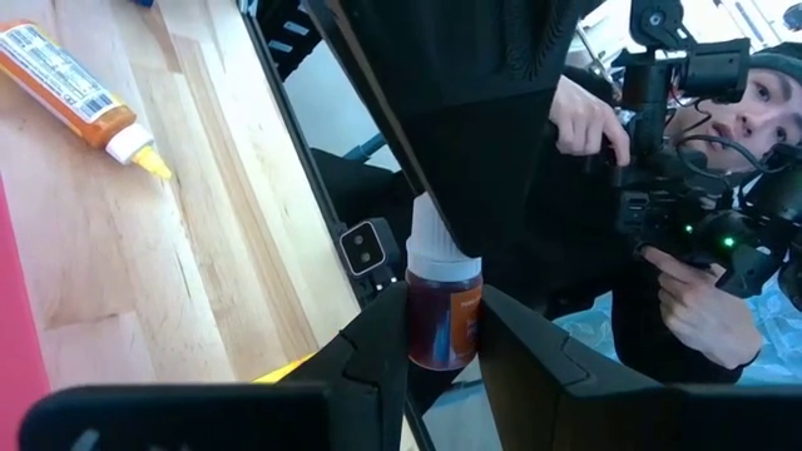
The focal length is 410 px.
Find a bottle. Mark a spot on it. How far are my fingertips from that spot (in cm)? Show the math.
Where the fingertips would meet: at (442, 300), depth ~ 11.0 cm
Bottle: at (38, 64), depth ~ 24.7 cm
Forward = object depth - fingertip depth = 24.7 - 11.0 = 13.7 cm
Right of the fingertips ~ -23.5 cm
Down from the fingertips ~ -12.0 cm
Total distance = sqrt(forward**2 + right**2 + down**2) = sqrt(13.7**2 + (-23.5)**2 + (-12.0)**2) = 29.7 cm
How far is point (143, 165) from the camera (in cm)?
28.0
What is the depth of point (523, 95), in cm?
6.6
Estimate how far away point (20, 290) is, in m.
0.166
